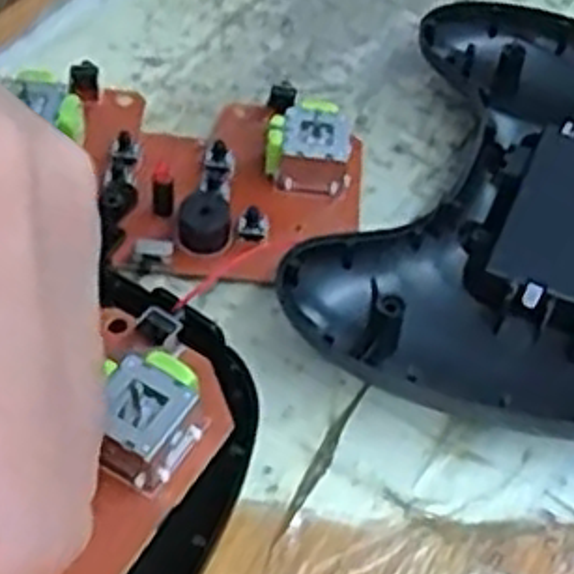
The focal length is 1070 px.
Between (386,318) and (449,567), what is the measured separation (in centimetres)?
5.2

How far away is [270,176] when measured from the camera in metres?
0.261

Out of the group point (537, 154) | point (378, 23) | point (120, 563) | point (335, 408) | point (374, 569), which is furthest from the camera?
point (378, 23)

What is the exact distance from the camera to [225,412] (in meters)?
0.200

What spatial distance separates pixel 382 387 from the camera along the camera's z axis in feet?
0.717

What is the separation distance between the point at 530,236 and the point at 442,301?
27mm

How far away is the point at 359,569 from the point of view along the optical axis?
20.5 cm

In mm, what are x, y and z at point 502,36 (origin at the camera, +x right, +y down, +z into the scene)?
(57, -67, 285)

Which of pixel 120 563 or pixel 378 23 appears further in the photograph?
pixel 378 23

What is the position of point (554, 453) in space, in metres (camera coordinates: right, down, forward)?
(0.056, 0.035, 0.221)

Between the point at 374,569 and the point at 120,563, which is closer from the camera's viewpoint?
the point at 120,563

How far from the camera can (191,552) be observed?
0.618 ft

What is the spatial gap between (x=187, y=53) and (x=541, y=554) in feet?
0.540

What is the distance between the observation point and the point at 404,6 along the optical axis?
12.17 inches

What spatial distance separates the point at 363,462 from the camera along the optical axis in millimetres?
218

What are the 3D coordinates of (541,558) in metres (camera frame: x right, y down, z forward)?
(0.050, 0.053, 0.207)

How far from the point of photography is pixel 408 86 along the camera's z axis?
0.289m

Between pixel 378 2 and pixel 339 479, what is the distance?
154 mm

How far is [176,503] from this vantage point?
0.191m

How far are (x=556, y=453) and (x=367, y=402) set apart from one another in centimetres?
4.1

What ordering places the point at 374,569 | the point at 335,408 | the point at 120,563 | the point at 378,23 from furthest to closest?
the point at 378,23, the point at 335,408, the point at 374,569, the point at 120,563

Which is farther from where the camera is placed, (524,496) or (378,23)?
(378,23)
